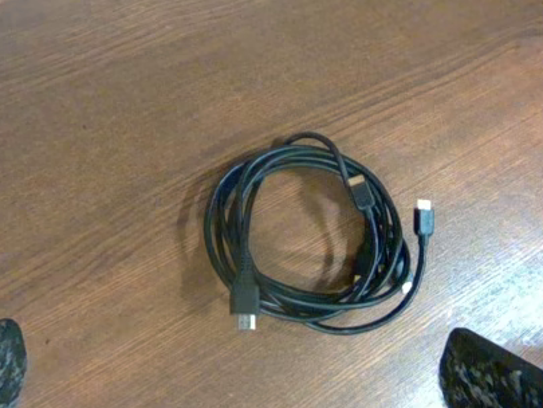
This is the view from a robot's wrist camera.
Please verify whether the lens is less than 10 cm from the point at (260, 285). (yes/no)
no
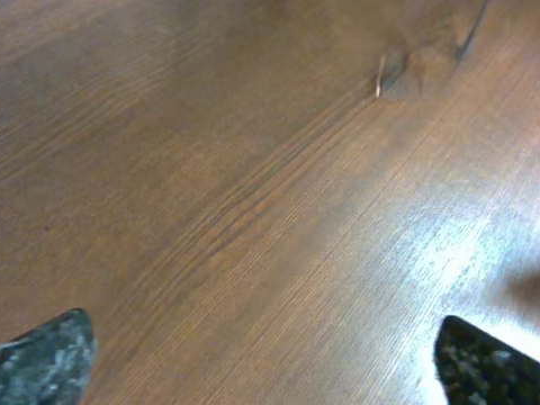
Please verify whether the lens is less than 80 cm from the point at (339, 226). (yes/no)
yes
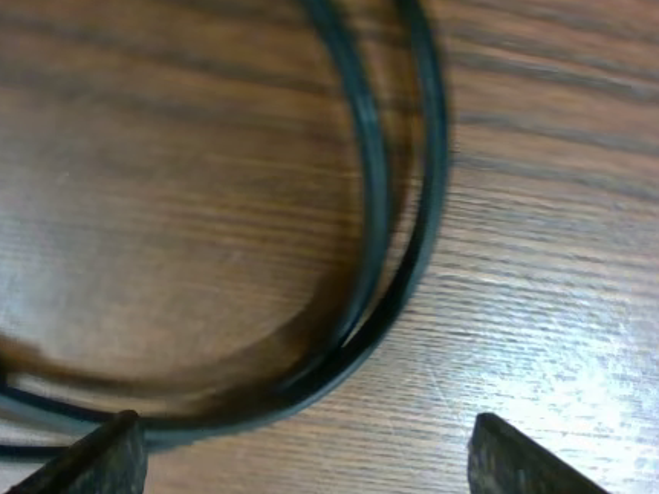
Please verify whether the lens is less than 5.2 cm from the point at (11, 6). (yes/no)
no
